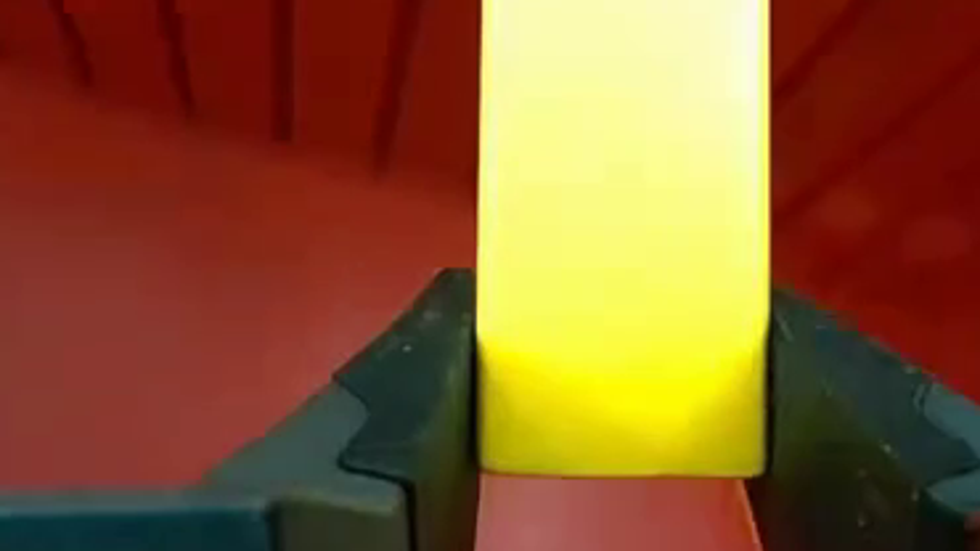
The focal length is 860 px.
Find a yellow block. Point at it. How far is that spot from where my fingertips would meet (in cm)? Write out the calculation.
Where the fingertips would meet: at (606, 309), depth ≈ 11.0 cm
Yellow block: at (621, 152), depth ≈ 9.1 cm
Forward = object depth − fingertip depth = 9.1 − 11.0 = -1.9 cm
Right of the fingertips ≈ 0.0 cm
Down from the fingertips ≈ -2.0 cm
Total distance = √(forward² + right² + down²) = √((-1.9)² + 0.0² + (-2.0)²) = 2.8 cm
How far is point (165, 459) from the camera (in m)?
0.223
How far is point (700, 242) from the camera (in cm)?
9.0
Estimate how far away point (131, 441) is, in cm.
22.3
